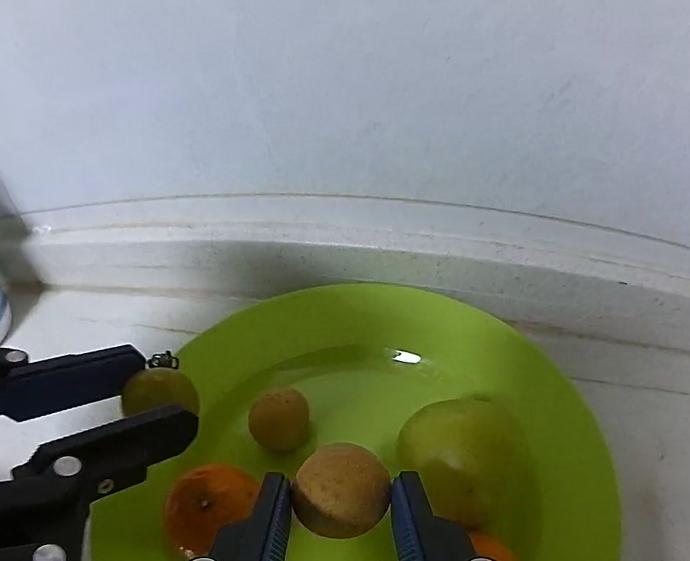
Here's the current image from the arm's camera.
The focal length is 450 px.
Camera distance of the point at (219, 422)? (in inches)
Looks like 7.4 inches.

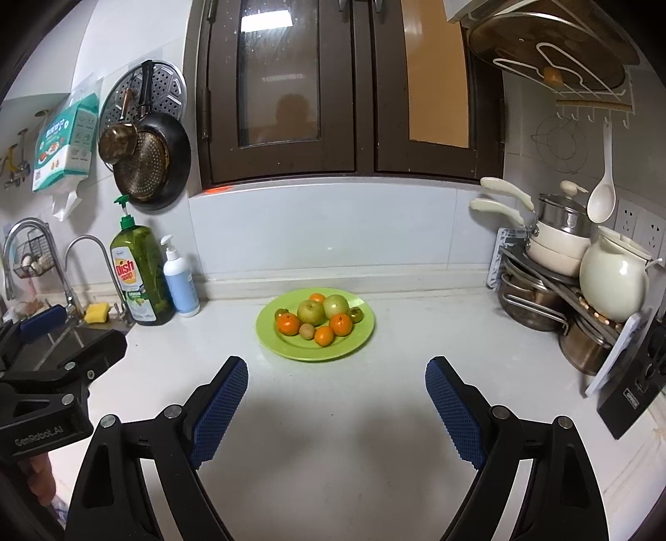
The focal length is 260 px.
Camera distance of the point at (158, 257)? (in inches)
Looks like 17.8 inches.

